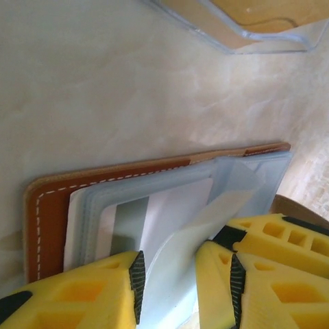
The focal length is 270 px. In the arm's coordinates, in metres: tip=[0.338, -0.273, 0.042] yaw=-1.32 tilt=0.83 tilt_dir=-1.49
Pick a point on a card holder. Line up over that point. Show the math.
Card holder: pixel (43, 213)
Where the gripper would land: (155, 239)
Gap right in the picture ≈ -0.032 m
Gap up in the picture ≈ 0.032 m
Picture right, in the arm's axes = (cos(yaw), sin(yaw)) = (cos(-1.32), sin(-1.32)) = (0.248, -0.969)
Picture up, in the arm's axes = (-sin(yaw), cos(yaw)) = (0.969, 0.248)
Move = gap right * picture right + gap up * picture up = -0.032 * (0.248, -0.969) + 0.032 * (0.969, 0.248) = (0.023, 0.039) m
New position = tip + move = (0.338, -0.273) + (0.023, 0.039) = (0.361, -0.234) m
Length of the move = sqrt(0.023^2 + 0.039^2) = 0.045 m
Lined up before the move (within 0.02 m)? 0.045 >= 0.02, so no
